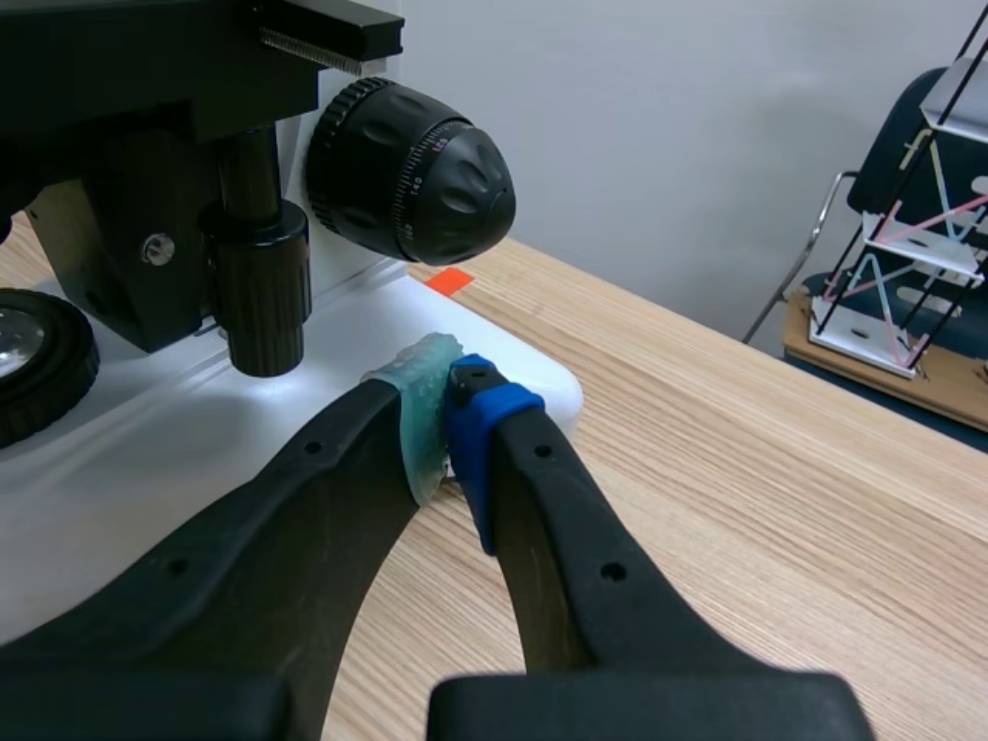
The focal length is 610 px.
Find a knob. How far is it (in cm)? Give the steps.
Pixel: (409, 172)
Endpoints: (312, 134), (511, 223)
Size in pixels = √((511 − 312)² + (223 − 134)²) = 218 px
Physical size ≈ 7.0 cm
Distance = focal length × physical size / size in pixels = 610 × 7.0 / 218 = 19.6 cm
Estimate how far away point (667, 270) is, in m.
1.21
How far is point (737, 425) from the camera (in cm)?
33.1
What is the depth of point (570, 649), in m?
0.06
